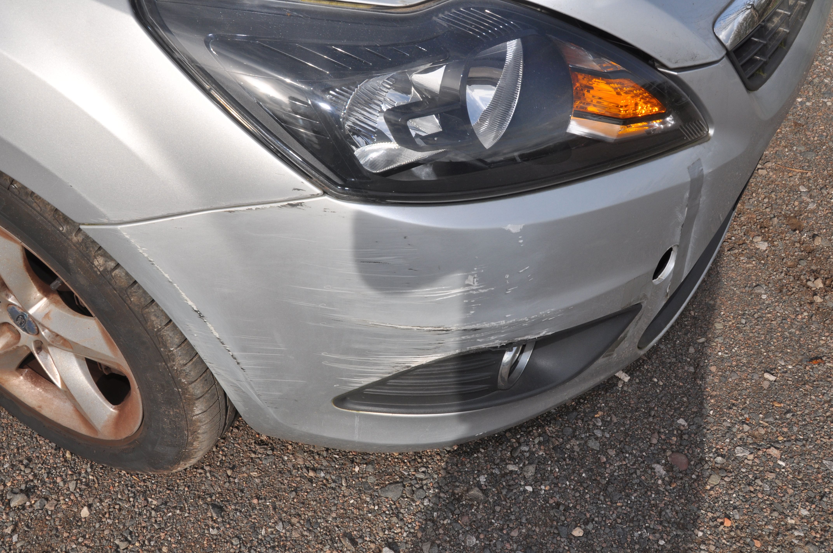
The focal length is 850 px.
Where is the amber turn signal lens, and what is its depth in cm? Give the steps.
Pixel: (612, 97)
Endpoints: (573, 89), (665, 108)
Size in the image = √((665 - 573)² + (108 - 89)²) = 94 px
Physical size ≈ 10.4 cm
Distance = focal length · physical size / size in the image = 850 · 10.4 / 94 = 94.0 cm
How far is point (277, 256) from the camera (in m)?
0.93
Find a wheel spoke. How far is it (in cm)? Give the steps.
Pixel: (77, 384)
Endpoints: (39, 341), (109, 424)
Size in the image = √((109 - 39)² + (424 - 341)²) = 109 px
Physical size ≈ 15.3 cm
Distance = focal length · physical size / size in the image = 850 · 15.3 / 109 = 119.3 cm
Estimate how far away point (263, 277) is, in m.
0.94
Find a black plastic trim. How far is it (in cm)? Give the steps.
Pixel: (482, 374)
Endpoints: (337, 406), (640, 309)
Size in the image = √((640 - 337)² + (406 - 309)²) = 318 px
Physical size ≈ 41.0 cm
Distance = focal length · physical size / size in the image = 850 · 41.0 / 318 = 109.6 cm
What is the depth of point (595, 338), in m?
1.12
